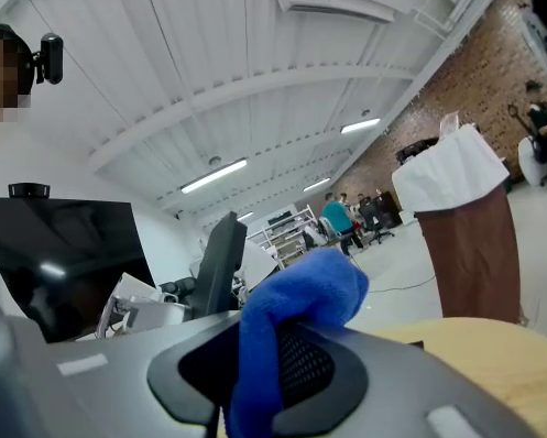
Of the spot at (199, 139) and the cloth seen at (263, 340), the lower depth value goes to the cloth seen at (263, 340).
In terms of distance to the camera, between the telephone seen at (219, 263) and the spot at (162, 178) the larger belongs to the spot at (162, 178).
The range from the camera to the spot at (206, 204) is 4.3 meters.
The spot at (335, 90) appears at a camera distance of 2.5 meters.
